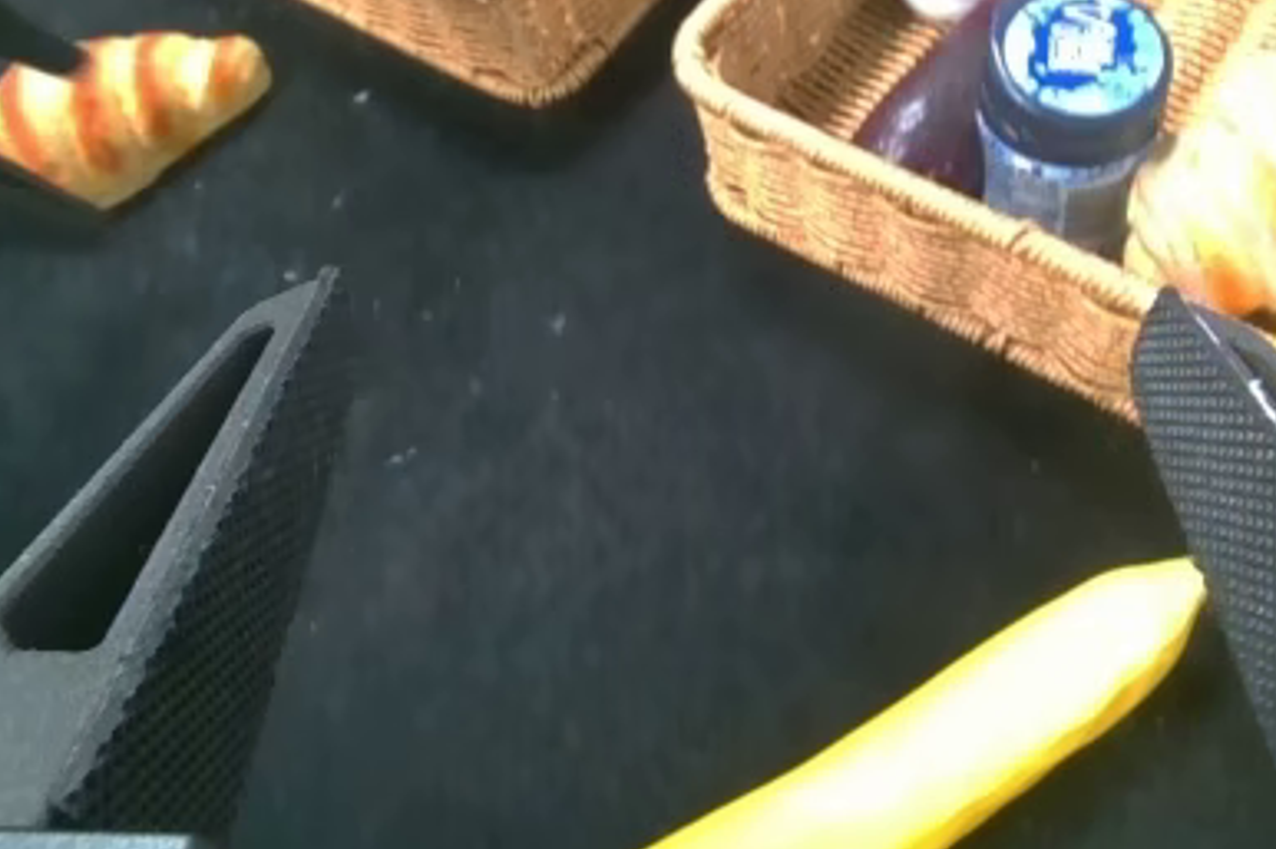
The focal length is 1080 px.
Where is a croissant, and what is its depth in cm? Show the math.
Pixel: (114, 107)
Opposite edges: (96, 38), (143, 189)
Span in pixels = sqrt((143 - 96)^2 + (189 - 38)^2) = 158 px
Actual span ≈ 6.7 cm
Depth = focal length * actual span / span in pixels = 1080 * 6.7 / 158 = 45.8 cm
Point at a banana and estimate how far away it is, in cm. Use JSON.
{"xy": [900, 791], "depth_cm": 26.8}
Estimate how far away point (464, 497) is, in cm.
37.4
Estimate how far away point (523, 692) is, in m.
0.334
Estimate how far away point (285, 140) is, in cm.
46.7
